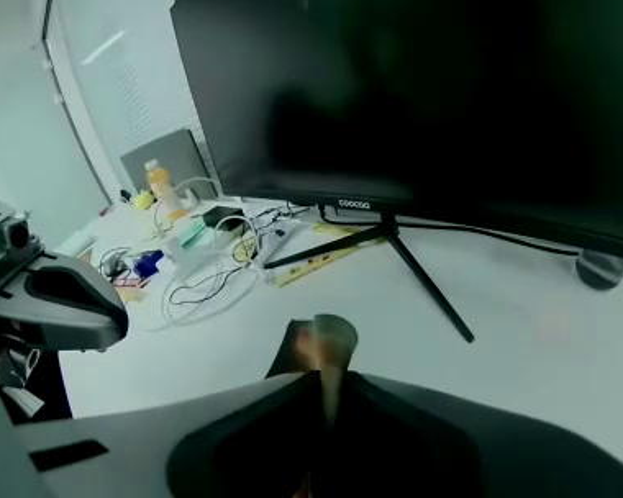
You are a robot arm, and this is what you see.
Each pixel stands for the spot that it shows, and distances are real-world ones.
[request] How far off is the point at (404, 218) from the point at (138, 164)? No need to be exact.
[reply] About 1140 mm apart.
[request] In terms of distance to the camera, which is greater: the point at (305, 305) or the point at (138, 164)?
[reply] I think the point at (138, 164).
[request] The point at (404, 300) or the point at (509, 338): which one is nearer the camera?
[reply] The point at (509, 338) is closest.
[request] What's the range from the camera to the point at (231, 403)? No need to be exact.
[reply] 70 mm.
